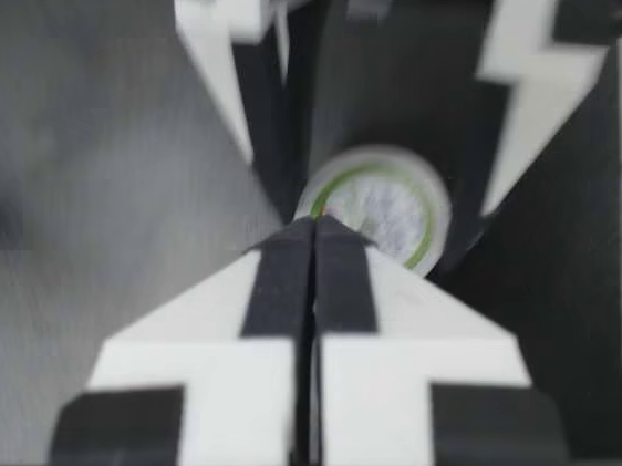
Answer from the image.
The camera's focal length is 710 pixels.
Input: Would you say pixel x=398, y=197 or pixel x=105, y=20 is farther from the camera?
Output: Pixel x=105, y=20
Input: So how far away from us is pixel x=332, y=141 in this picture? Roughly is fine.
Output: Roughly 290 mm
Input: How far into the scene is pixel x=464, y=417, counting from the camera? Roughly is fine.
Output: Roughly 61 mm
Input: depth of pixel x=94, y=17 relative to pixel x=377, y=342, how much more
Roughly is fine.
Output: Roughly 260 mm
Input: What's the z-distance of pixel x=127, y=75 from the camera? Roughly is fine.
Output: Roughly 318 mm
